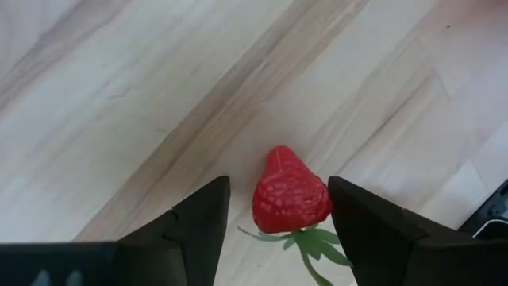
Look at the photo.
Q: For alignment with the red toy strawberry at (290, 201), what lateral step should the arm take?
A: The lateral shift required before the jaws line up with the red toy strawberry at (290, 201) is 0.2 centimetres right.
